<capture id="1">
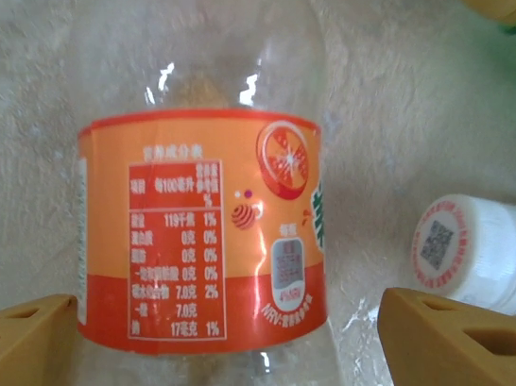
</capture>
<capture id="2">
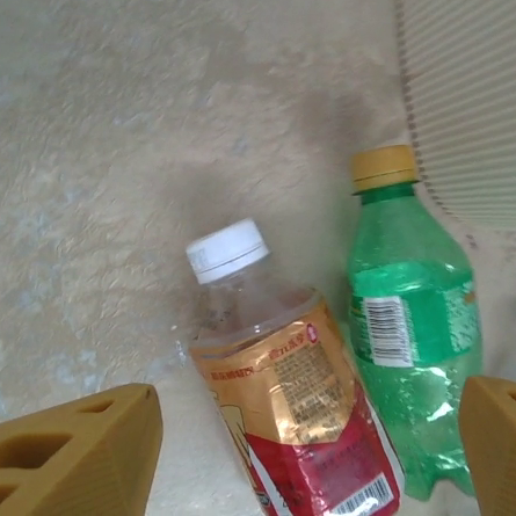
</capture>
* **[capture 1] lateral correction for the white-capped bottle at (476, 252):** right 2 inches
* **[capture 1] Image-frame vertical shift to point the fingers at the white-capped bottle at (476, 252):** up
